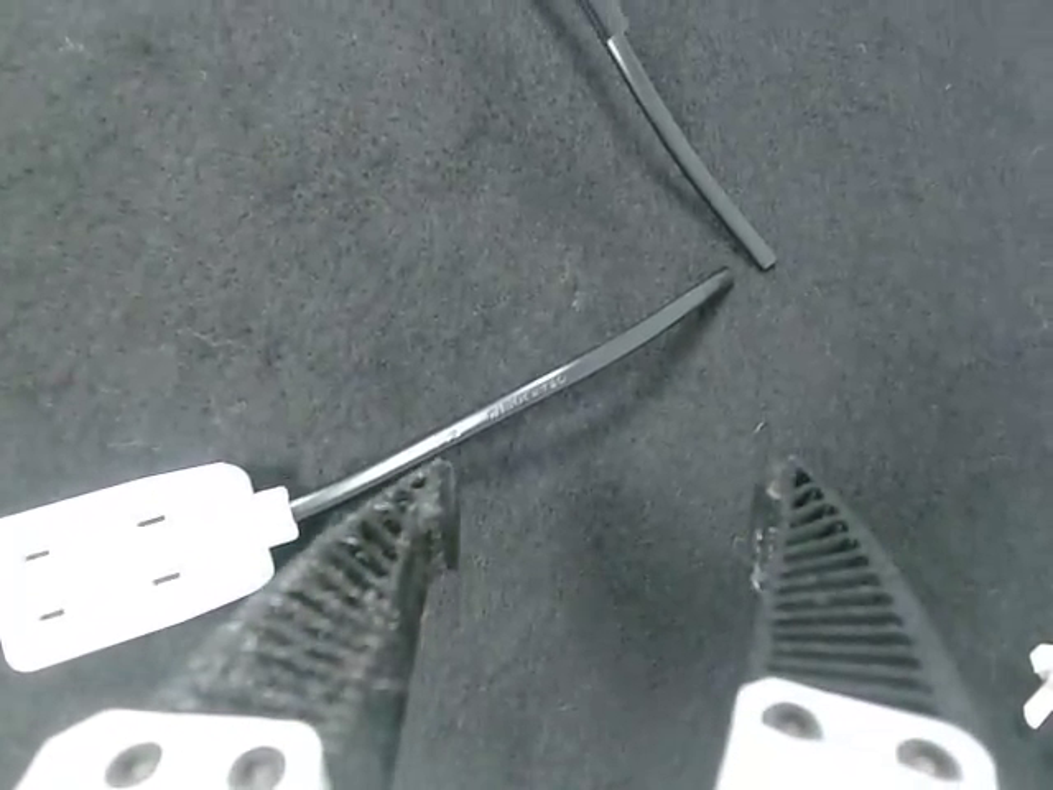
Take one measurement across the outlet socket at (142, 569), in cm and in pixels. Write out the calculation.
True span ≈ 3.0 cm
Opposite edges: (119, 486), (160, 630)
Span in the image = √((160 − 119)² + (630 − 486)²) = 150 px
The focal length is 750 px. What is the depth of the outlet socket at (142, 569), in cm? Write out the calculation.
Depth = focal length × true span ÷ span in the image = 750 × 3.0 ÷ 150 = 15.0 cm
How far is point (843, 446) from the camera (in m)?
0.19
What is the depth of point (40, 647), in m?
0.14
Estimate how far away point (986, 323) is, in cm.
20.1
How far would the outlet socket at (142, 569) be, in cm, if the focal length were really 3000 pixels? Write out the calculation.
Depth = focal length × true span ÷ span in the image = 3000 × 3.0 ÷ 150 = 60.0 cm
